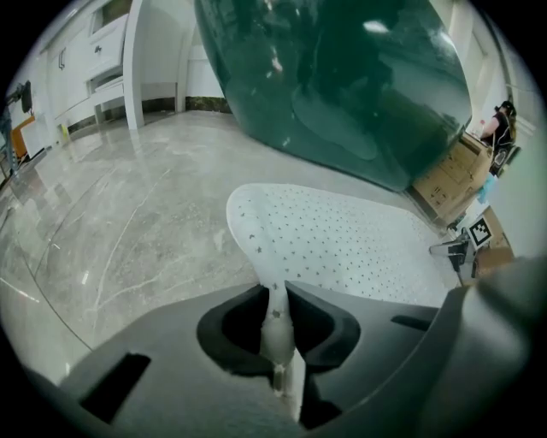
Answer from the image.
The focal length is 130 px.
Say how far the surface at (381, 264) is from the mat located at (342, 243). (Unit: mm) Reply in plain English.
Answer: In the real scene, the surface at (381, 264) and the mat located at (342, 243) are separated by 83 millimeters, point to point.
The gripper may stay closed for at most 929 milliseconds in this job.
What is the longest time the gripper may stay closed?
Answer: It may stay closed for at most 929 milliseconds.
How much distance separates the camera from the surface at (189, 138)? (Unit: mm) Reply in plain English.
Answer: The scene depth at the surface at (189, 138) is 295 millimeters.
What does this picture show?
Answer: A gripper holds the edge of a thin white sheet with small dark marks, next to a big glossy green object on a grey floor.
What distance is the mat located at (342, 243) from the camera at? (Unit: mm) Reply in plain English.
Answer: The mat located at (342, 243) sits 172 millimeters from the camera.
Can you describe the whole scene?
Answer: A wide-angle view looks past a dark gripper that is pinching a pale, speckled sheet in an indoor room. A large shiny green object stands beyond it on a glossy grey floor, with white cabinets on the left. Cardboard boxes and a person can be seen on the right.
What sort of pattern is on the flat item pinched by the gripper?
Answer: It has small dark marks scattered over it.
